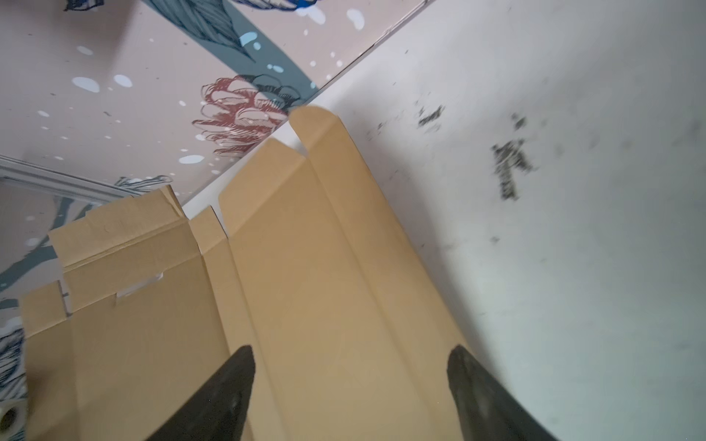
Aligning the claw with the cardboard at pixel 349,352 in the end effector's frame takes 2 millimetres left and 116 millimetres down.
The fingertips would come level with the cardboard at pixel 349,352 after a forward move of 88 millimetres.
